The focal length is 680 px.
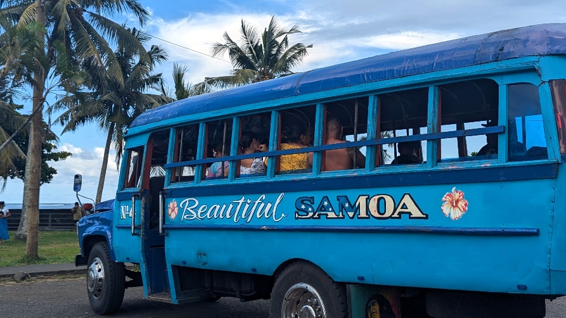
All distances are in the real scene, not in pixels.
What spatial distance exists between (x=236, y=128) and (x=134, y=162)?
7.52ft

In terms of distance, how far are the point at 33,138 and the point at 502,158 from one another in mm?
15109

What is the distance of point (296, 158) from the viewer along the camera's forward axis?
20.4ft

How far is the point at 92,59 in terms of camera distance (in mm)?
23209

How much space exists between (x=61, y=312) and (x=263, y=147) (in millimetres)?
4610

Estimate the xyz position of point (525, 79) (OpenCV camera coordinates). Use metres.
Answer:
(1.63, -0.53, 4.48)

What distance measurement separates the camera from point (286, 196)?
6.15 metres

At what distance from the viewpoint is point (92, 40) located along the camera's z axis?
24255 mm

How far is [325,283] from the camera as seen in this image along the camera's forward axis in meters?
5.68

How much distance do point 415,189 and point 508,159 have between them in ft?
2.57

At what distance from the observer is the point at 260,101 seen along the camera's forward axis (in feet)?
21.7

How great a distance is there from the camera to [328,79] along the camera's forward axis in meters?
6.00

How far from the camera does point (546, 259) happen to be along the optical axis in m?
4.19

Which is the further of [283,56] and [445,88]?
[283,56]

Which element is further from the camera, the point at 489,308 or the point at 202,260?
the point at 202,260

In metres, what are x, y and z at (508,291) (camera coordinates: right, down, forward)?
(1.47, 0.86, 4.39)

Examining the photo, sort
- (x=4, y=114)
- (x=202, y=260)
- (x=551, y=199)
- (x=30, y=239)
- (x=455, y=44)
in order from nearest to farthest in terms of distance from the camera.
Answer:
(x=551, y=199)
(x=455, y=44)
(x=202, y=260)
(x=30, y=239)
(x=4, y=114)

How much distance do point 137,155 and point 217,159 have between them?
202 centimetres

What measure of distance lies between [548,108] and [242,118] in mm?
3362

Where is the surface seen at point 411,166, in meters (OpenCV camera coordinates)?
(0.98, 0.06, 5.12)

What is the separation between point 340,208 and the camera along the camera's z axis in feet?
18.3

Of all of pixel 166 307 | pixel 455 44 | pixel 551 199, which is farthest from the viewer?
pixel 166 307

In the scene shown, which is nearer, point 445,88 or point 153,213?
point 445,88
